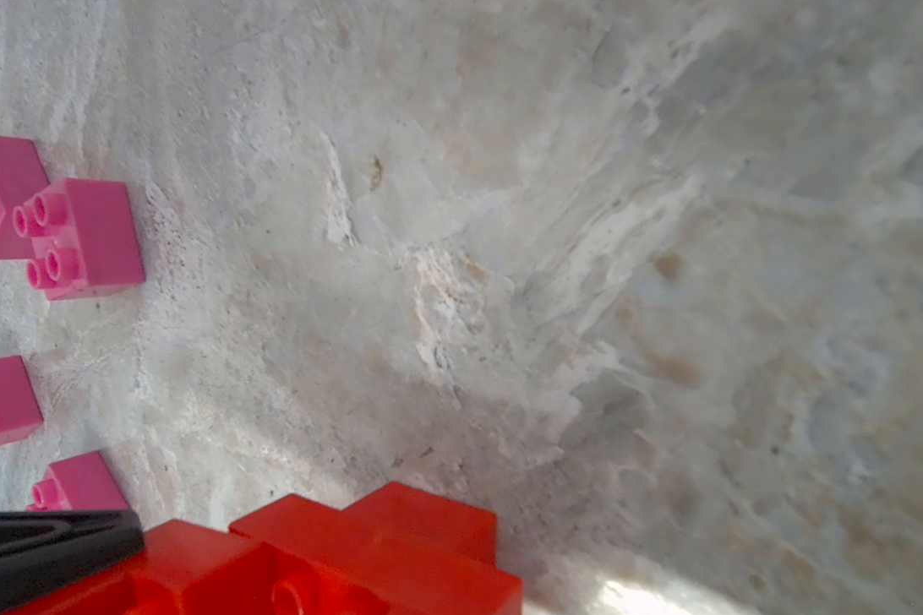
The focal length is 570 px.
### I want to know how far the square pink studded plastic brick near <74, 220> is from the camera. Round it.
7 inches

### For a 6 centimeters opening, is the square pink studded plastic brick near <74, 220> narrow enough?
Yes

